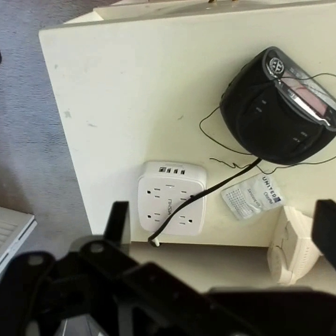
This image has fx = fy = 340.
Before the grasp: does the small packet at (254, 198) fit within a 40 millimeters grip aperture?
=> No.
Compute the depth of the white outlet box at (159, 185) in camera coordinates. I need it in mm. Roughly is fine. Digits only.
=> 483
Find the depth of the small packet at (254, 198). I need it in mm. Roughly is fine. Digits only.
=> 511
